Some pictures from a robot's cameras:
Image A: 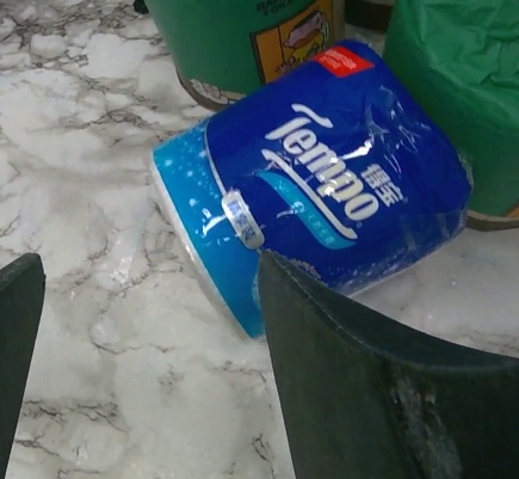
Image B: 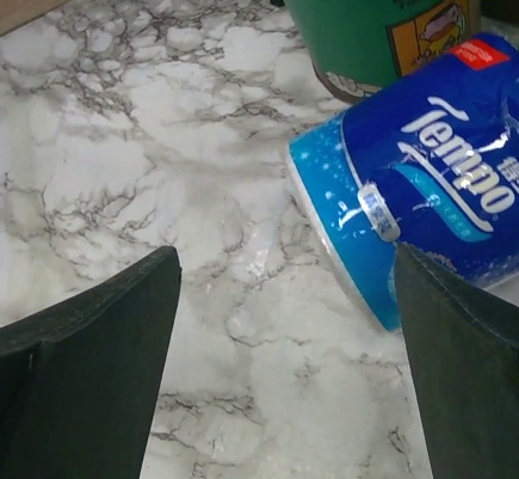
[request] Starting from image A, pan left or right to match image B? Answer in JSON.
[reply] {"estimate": "left"}
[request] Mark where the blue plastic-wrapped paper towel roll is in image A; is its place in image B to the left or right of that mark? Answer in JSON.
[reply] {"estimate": "right"}
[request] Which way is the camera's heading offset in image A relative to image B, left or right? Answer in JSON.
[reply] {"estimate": "right"}
